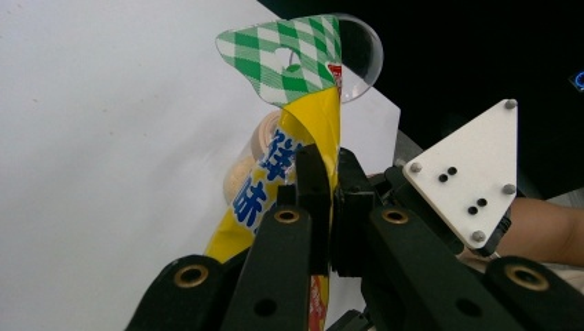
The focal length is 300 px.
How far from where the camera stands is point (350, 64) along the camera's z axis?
0.27m

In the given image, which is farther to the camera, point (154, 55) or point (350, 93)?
point (154, 55)

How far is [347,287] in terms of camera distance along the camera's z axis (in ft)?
1.06

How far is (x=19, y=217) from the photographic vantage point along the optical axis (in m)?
0.21

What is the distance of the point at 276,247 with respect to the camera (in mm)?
63

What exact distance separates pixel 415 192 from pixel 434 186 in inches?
1.21

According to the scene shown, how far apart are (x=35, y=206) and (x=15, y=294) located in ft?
0.20

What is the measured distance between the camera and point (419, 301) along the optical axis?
0.165ft

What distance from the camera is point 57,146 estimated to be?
0.819 ft

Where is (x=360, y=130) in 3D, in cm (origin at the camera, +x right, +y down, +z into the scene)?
(10.8, -5.6, 47.5)

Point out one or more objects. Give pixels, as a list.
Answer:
- yellow pouch [320, 115]

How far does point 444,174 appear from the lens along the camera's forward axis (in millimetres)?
160

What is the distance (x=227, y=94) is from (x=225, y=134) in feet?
0.21

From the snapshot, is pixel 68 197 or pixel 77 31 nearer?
pixel 68 197

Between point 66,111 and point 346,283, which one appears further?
point 346,283

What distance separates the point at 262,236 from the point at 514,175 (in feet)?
0.52

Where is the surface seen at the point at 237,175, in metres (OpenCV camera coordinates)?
(-0.054, 0.010, 0.298)

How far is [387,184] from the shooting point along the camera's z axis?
0.701 ft
